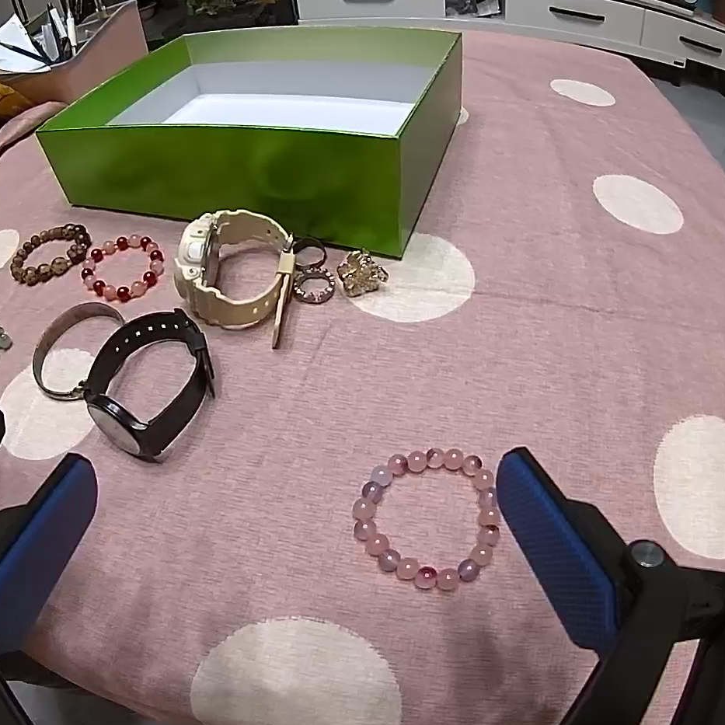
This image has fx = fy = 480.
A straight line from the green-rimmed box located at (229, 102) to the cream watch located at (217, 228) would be 0.24 metres long.
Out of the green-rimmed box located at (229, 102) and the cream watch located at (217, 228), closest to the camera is the cream watch.
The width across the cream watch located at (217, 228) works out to 0.06 metres.
